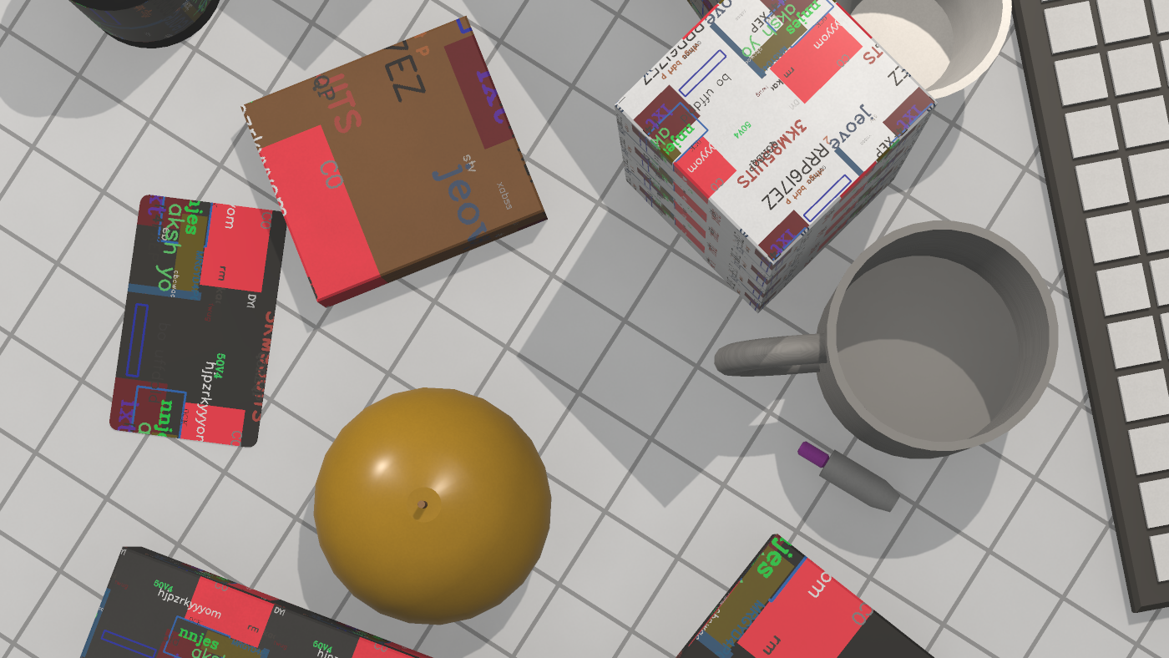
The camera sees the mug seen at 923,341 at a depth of one hundred eleven centimetres.
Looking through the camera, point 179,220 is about one hundred thirteen centimetres away.
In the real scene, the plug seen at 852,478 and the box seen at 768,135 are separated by twenty-one centimetres, point to point.
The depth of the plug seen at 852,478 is one hundred ten centimetres.
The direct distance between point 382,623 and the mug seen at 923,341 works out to twenty-two centimetres.
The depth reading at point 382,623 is one hundred eleven centimetres.
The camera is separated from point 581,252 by one hundred twelve centimetres.
